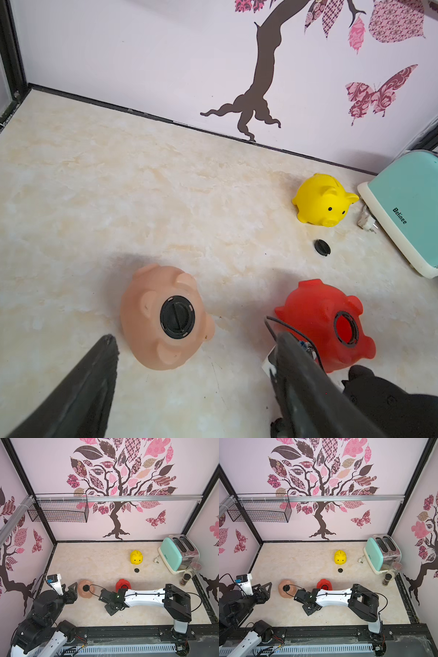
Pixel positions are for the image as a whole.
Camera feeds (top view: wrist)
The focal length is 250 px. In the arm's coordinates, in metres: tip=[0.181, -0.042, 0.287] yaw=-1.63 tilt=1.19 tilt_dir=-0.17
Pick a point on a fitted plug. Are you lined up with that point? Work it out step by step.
Fitted plug: pixel (177, 316)
Spot straight below the gripper: (131, 407)
Offset right in the picture ≈ 0.034 m
Offset up in the picture ≈ 0.074 m
Picture right, in the arm's axes = (cos(yaw), sin(yaw)) = (cos(-1.63), sin(-1.63)) = (-0.059, -0.998)
Picture up, in the arm's axes = (-sin(yaw), cos(yaw)) = (0.998, -0.059)
Move = offset right × picture right + offset up × picture up = 0.034 × (-0.059, -0.998) + 0.074 × (0.998, -0.059) = (0.072, -0.038) m
Target = tip + move = (0.181, -0.042) + (0.072, -0.038) = (0.253, -0.080) m
Length of the move = √(0.072² + (-0.038)²) = 0.081 m
Lined up (within 0.02 m)? 0.081 ≥ 0.02, so no
